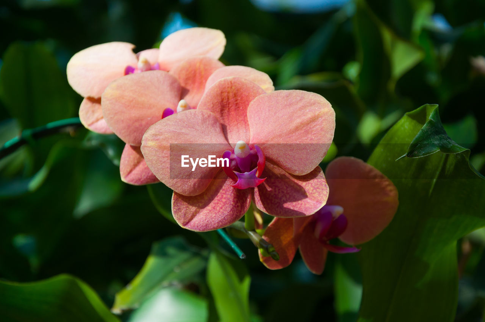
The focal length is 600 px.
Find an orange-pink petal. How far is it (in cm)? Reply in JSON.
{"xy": [184, 142], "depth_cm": 23.2}
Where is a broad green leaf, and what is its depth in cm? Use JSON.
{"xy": [161, 271], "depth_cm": 37.1}
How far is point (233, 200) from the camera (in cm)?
23.5
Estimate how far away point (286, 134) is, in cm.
23.6
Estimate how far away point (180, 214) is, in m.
0.229
